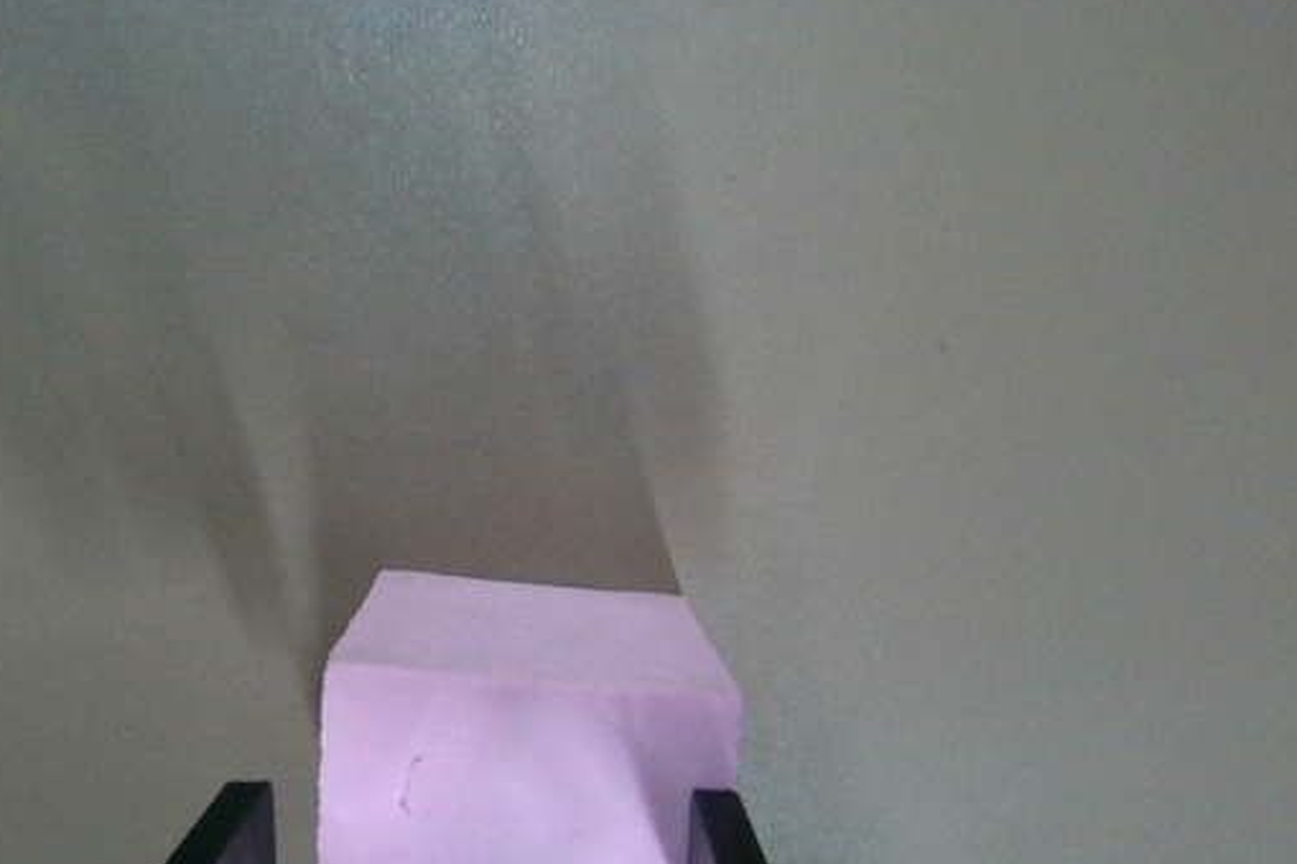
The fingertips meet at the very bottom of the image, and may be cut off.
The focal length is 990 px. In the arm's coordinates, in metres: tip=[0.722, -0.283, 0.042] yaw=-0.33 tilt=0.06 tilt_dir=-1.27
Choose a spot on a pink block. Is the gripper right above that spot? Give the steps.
Pink block: at (523, 732)
Where the gripper would land: (478, 861)
Error right in the image ≈ 0.008 m
Error up in the image ≈ 0.028 m
Image right, in the arm's axes = (cos(yaw), sin(yaw)) = (cos(-0.33), sin(-0.33)) = (0.946, -0.324)
Image up, in the arm's axes = (-sin(yaw), cos(yaw)) = (0.324, 0.946)
Move = error right × image right + error up × image up = 0.008 × (0.946, -0.324) + 0.028 × (0.324, 0.946) = (0.017, 0.024) m
Target = tip + move = (0.722, -0.283) + (0.017, 0.024) = (0.739, -0.259) m
Distance to move = √(0.017² + 0.024²) = 0.029 m
Lined up (within 0.02 m)? 0.029 ≥ 0.02, so no
